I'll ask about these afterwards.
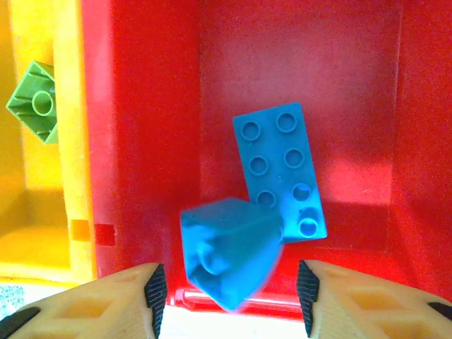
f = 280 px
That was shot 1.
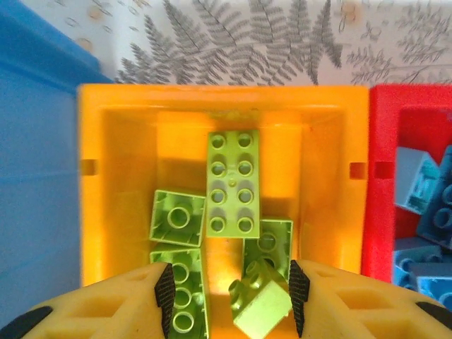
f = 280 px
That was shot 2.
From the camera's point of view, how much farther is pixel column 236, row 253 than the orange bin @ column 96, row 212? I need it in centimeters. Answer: Approx. 7.4 cm.
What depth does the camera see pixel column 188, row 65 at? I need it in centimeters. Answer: Approx. 18.8 cm.
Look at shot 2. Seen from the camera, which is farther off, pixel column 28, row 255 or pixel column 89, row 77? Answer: Pixel column 89, row 77.
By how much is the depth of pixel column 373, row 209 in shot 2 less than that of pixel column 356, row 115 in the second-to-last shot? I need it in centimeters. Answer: 2.3 cm.
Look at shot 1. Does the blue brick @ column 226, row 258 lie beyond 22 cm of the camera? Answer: No.
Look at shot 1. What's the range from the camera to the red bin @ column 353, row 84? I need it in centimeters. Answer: Approx. 13.3 cm.
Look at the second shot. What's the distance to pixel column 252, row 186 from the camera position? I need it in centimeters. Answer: Approx. 15.9 cm.
